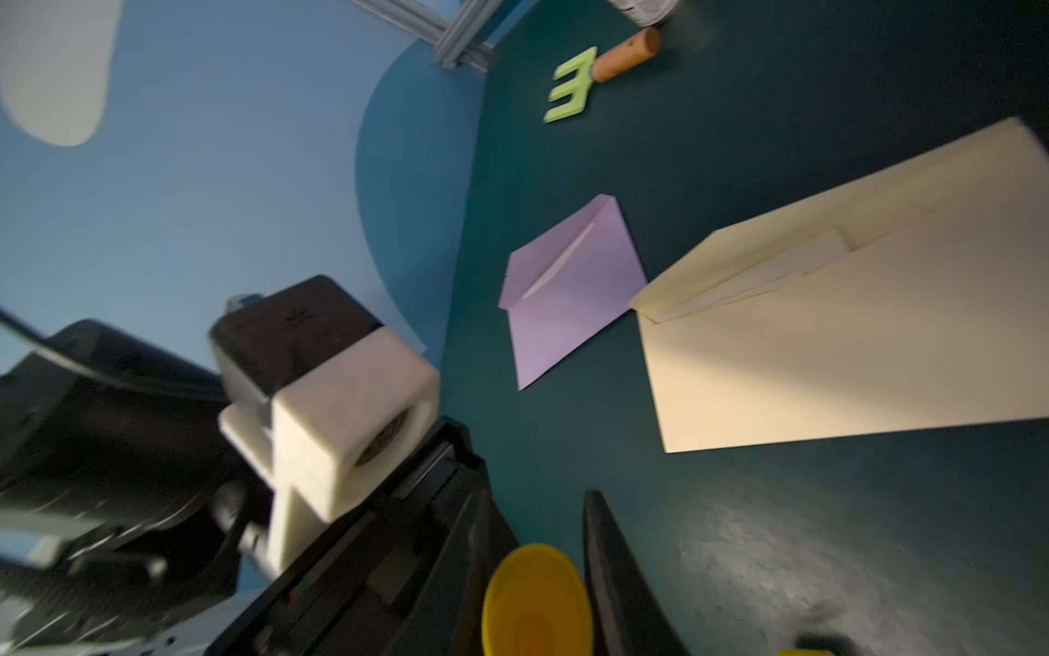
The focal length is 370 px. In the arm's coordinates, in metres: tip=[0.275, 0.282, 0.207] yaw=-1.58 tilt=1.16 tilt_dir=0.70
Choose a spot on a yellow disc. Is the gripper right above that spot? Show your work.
Yellow disc: pixel (537, 620)
Going straight down, the gripper lands at: (841, 473)
Offset right in the picture ≈ 0.013 m (as if seen from straight overhead; perspective puts the point's pixel left of the landing spot)
Offset up in the picture ≈ -0.014 m
Picture right, in the arm's axes = (cos(yaw), sin(yaw)) = (cos(-1.58), sin(-1.58)) = (-0.009, -1.000)
Picture up, in the arm's axes = (-sin(yaw), cos(yaw)) = (1.000, -0.009)
Move = offset right * picture right + offset up * picture up = 0.013 * (-0.009, -1.000) + (-0.014) * (1.000, -0.009) = (-0.014, -0.013) m
Goal = tip + move = (0.275, 0.282) + (-0.014, -0.013) = (0.261, 0.269) m
Distance to move = sqrt((-0.014)^2 + (-0.013)^2) = 0.019 m
Lined up (within 0.02 m)? 0.019 < 0.02, so yes
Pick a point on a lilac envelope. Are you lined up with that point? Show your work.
Lilac envelope: pixel (573, 281)
Going straight down, the gripper lands at: (841, 473)
Offset right in the picture ≈ -0.206 m
Offset up in the picture ≈ 0.170 m
Picture right, in the arm's axes = (cos(yaw), sin(yaw)) = (cos(-1.58), sin(-1.58)) = (-0.009, -1.000)
Picture up, in the arm's axes = (-sin(yaw), cos(yaw)) = (1.000, -0.009)
Move = offset right * picture right + offset up * picture up = -0.206 * (-0.009, -1.000) + 0.170 * (1.000, -0.009) = (0.172, 0.204) m
Goal = tip + move = (0.275, 0.282) + (0.172, 0.204) = (0.447, 0.486) m
Distance to move = sqrt(0.172^2 + 0.204^2) = 0.267 m
Lined up (within 0.02 m)? 0.267 >= 0.02, so no
